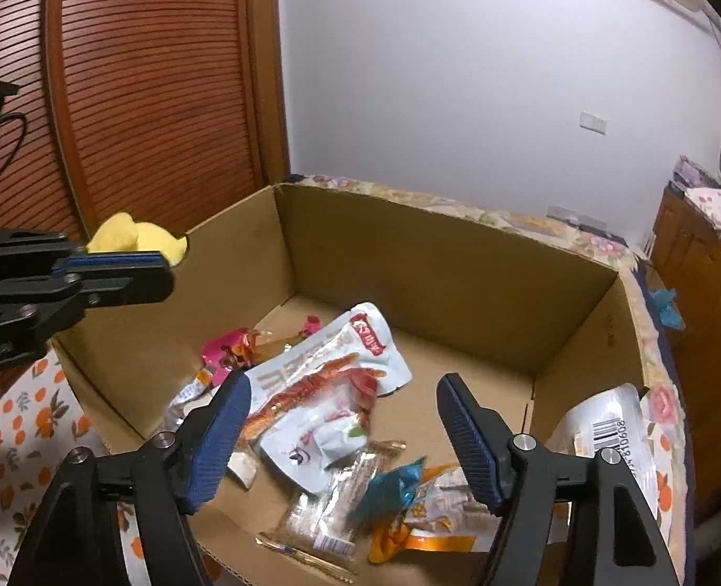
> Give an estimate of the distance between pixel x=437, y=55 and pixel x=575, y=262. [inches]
Roughly 69.0 in in a straight line.
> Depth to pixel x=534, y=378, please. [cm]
Roughly 24.8 cm.
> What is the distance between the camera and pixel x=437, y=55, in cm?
About 136.7 cm.
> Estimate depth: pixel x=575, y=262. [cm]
I'd say 18.6 cm.
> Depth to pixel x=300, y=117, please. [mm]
Its depth is about 1893 mm.
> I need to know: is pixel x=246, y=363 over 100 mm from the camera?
Yep
